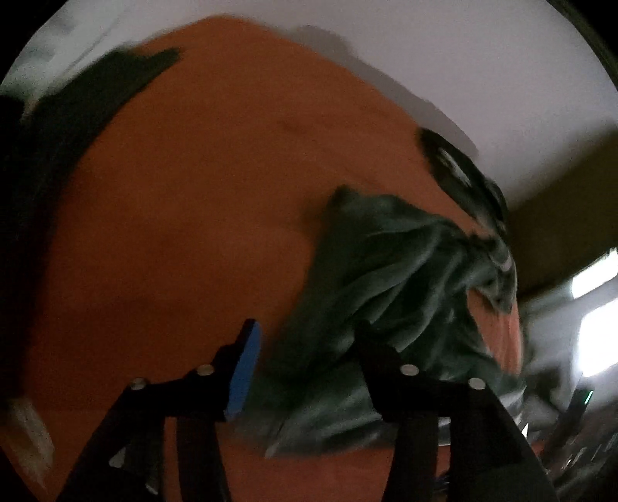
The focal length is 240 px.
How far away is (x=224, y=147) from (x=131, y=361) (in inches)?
10.73

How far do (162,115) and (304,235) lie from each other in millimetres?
282

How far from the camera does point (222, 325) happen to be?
0.204 metres

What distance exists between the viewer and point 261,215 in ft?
0.868

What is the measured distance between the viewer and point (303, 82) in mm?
450

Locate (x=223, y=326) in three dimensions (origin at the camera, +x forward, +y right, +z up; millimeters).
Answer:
(203, -79, -61)

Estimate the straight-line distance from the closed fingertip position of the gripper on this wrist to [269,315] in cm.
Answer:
10.5

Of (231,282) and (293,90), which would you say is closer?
(231,282)

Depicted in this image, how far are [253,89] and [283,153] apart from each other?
0.624 feet

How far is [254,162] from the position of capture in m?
0.288

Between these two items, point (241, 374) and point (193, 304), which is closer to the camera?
point (241, 374)

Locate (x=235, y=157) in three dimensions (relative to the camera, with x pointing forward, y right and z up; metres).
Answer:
(0.277, -0.095, 0.133)

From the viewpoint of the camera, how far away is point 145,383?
0.060 m

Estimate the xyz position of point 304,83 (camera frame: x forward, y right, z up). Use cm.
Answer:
(45.1, -0.9, 42.1)

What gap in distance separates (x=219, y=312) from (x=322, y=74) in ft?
2.204

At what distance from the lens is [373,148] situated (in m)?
0.440

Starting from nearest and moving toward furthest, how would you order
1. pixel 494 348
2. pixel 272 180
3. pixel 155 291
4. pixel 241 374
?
pixel 241 374 → pixel 155 291 → pixel 272 180 → pixel 494 348

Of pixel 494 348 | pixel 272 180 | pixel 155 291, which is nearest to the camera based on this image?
pixel 155 291

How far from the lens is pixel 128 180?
204mm

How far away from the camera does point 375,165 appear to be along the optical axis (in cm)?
41.3

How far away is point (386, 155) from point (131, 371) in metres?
0.547

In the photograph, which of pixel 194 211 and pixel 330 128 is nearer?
pixel 194 211

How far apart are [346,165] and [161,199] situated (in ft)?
0.943

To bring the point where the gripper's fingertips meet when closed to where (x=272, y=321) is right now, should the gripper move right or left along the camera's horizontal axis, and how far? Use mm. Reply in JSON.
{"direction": "left", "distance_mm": 35}

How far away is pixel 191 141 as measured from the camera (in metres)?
0.259

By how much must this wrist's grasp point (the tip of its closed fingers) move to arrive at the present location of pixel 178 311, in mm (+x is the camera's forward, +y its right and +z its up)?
(58, -118, -12)

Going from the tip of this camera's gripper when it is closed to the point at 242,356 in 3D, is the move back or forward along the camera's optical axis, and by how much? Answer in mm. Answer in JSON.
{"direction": "back", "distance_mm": 49}
